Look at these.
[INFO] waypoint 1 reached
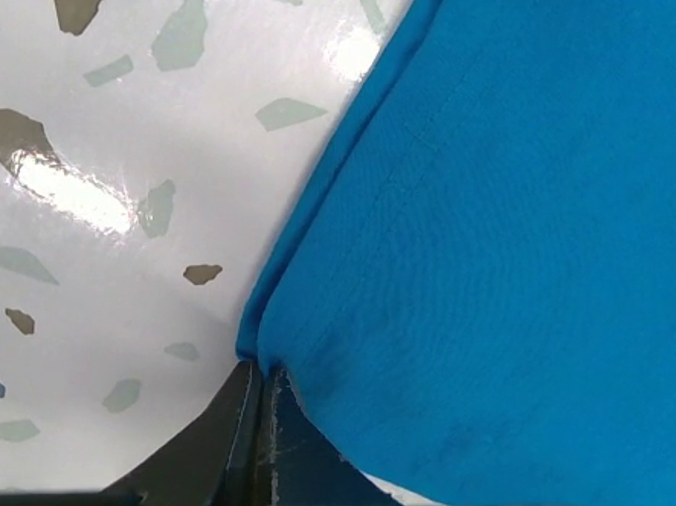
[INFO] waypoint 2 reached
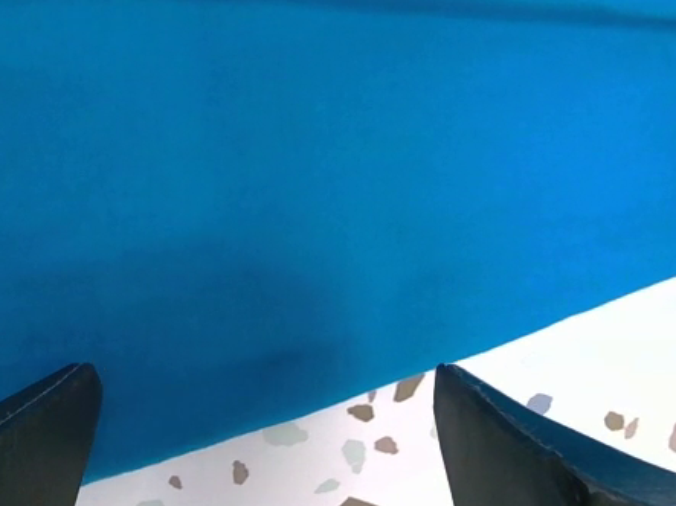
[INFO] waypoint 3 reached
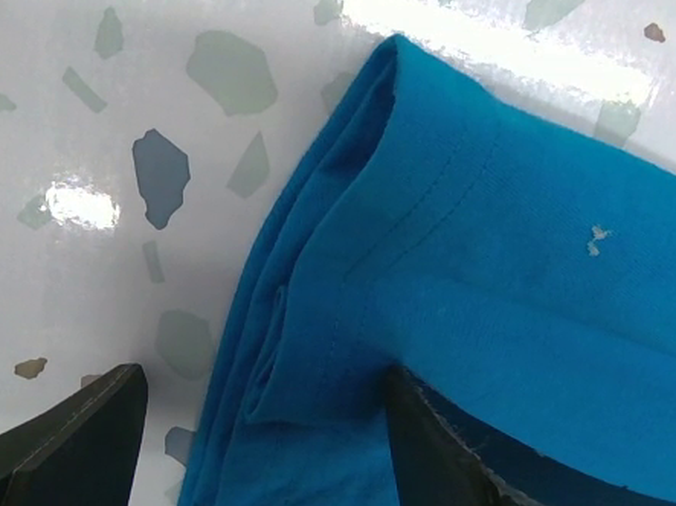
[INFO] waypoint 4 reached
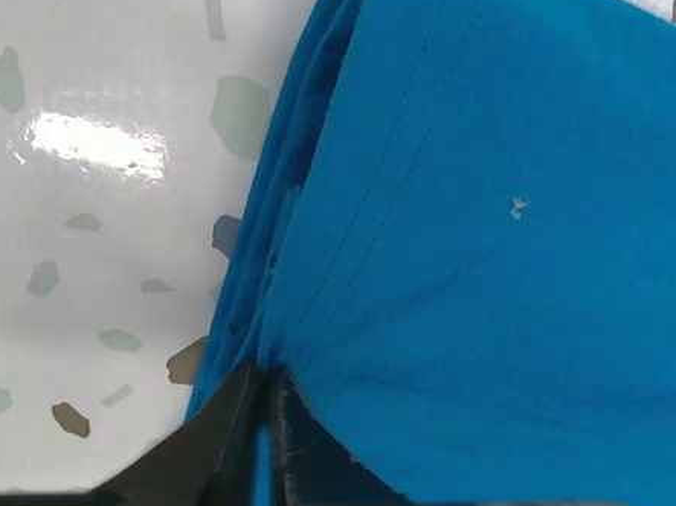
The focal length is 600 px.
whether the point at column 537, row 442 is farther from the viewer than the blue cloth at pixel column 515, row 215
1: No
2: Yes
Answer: 2
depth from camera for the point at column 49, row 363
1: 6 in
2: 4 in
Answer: 1
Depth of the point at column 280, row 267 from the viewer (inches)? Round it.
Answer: 6 in
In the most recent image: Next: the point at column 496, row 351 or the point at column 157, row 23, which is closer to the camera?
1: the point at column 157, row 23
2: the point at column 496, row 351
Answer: 1
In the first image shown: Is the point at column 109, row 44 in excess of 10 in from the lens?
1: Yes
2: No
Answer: 2
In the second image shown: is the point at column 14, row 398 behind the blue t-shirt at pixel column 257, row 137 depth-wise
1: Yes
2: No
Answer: 2
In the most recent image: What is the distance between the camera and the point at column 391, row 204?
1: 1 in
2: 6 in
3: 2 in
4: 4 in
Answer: 2
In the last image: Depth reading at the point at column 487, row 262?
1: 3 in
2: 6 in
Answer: 2
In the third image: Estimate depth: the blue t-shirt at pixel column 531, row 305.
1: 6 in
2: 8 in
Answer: 1
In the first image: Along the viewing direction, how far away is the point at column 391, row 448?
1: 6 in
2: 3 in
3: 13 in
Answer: 1
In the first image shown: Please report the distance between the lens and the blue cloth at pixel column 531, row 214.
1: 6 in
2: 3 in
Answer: 1
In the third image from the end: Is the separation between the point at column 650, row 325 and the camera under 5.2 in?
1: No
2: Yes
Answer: 1
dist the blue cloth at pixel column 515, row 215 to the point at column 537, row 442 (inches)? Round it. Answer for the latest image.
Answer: 3 in
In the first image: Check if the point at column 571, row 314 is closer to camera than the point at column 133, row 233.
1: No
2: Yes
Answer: 1
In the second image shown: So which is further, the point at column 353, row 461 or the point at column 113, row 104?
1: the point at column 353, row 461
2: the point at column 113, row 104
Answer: 1
